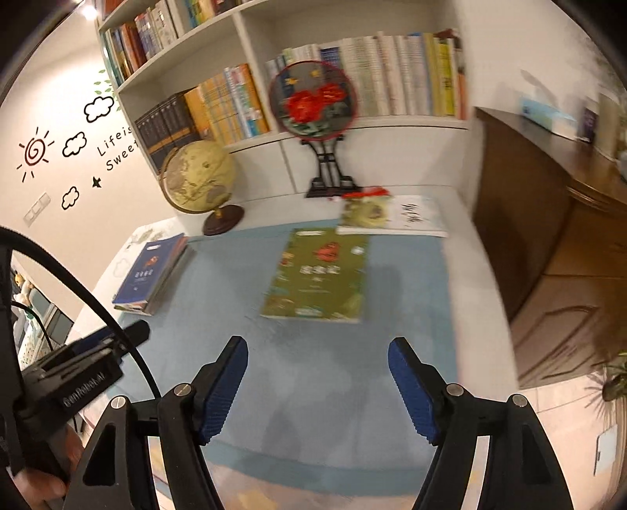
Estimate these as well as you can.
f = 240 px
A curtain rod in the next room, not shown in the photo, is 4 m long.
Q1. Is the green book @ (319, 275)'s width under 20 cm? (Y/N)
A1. Y

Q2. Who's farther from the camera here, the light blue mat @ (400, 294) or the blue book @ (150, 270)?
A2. blue book

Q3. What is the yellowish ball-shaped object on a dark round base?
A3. A globe

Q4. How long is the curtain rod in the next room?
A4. 4 m

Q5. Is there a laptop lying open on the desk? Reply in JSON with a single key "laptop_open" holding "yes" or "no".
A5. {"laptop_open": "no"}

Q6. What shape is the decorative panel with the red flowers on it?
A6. The panel with the red flowers is round.

